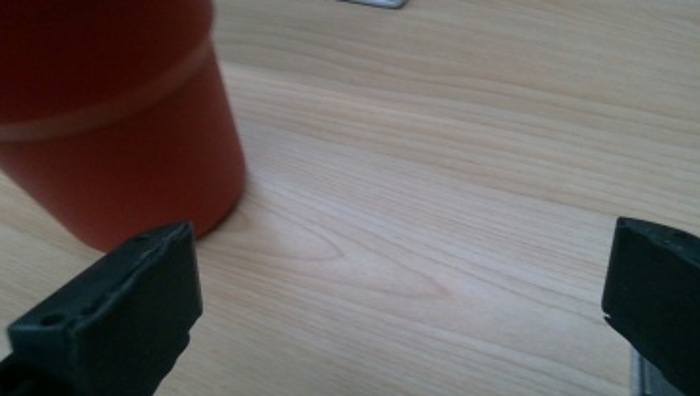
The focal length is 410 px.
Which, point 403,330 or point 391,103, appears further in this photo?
point 391,103

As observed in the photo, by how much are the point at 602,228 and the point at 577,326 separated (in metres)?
0.046

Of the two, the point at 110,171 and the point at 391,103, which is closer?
the point at 110,171

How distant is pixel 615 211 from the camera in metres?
0.165

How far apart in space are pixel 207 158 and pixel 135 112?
0.034 metres

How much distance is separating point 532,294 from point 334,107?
12.9 centimetres

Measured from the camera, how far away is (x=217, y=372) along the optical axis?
130 mm

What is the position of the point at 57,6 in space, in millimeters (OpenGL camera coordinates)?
(-62, 41, -90)

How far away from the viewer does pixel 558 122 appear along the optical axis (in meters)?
0.201

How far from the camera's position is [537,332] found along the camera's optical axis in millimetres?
134

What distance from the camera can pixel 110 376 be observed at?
59 mm

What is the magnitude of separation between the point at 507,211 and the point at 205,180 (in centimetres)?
11.8

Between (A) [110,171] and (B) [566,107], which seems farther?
(B) [566,107]

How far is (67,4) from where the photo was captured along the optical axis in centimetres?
9.1

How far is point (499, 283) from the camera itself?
14.6cm

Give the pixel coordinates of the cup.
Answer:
[95, 107]

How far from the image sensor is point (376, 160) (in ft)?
0.614

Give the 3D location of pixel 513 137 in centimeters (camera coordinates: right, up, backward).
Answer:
(7.8, 2.9, -19.4)
